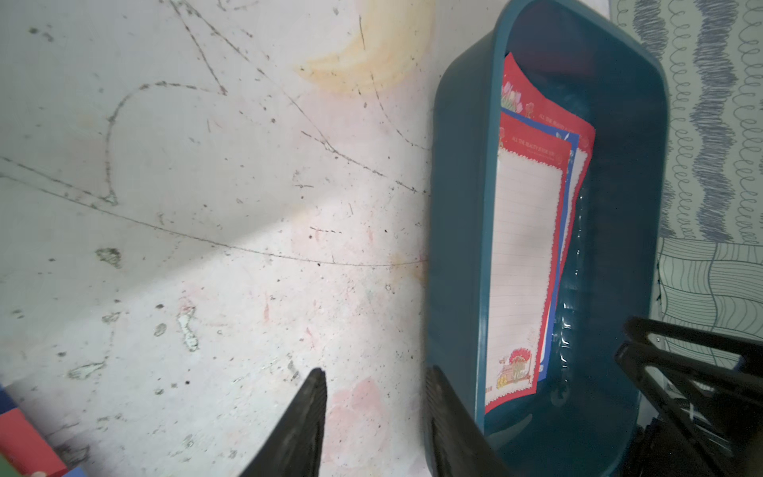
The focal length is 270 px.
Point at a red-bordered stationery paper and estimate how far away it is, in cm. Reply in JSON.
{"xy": [533, 154], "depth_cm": 25.6}
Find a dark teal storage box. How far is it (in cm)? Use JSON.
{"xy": [586, 65], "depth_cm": 22.9}
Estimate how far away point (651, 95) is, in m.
0.245
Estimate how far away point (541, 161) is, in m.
0.261
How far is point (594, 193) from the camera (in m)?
0.293
